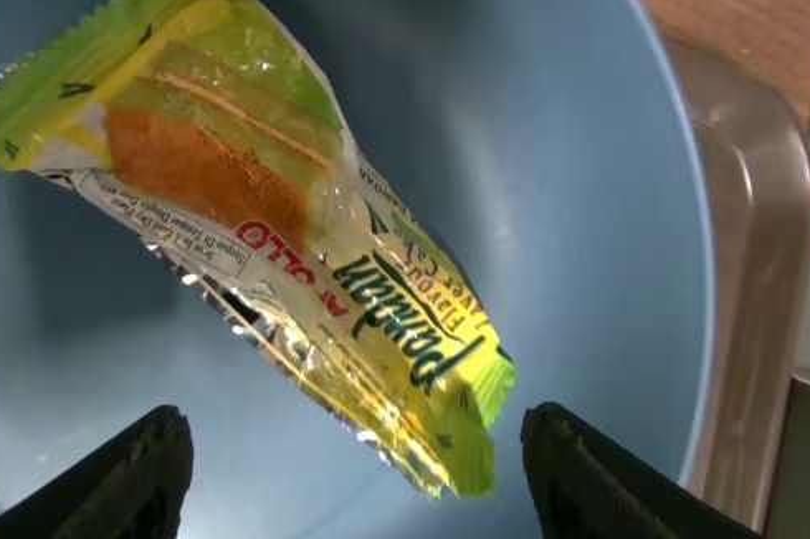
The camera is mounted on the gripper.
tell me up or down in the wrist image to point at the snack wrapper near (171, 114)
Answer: up
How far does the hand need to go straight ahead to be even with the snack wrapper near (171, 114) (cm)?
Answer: 2.9
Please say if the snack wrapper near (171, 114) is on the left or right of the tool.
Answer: left
